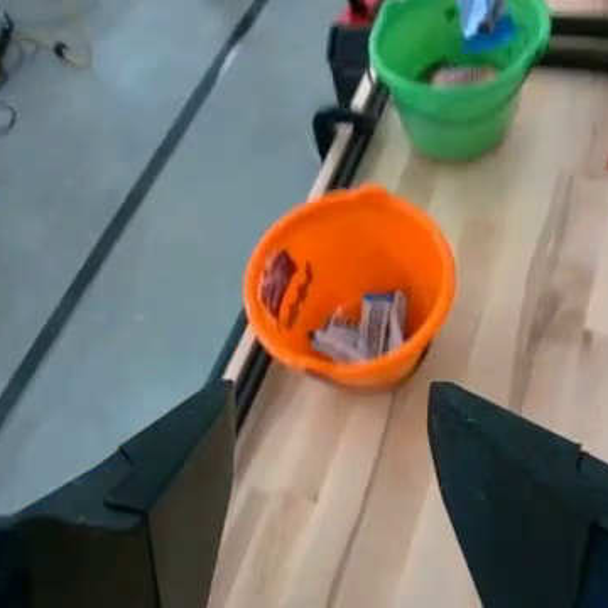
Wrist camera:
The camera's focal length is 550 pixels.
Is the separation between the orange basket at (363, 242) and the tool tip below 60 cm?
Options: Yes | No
Yes
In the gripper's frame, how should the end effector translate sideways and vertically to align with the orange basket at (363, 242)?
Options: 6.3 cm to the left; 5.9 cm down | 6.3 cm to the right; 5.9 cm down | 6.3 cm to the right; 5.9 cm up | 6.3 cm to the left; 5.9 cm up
6.3 cm to the right; 5.9 cm down
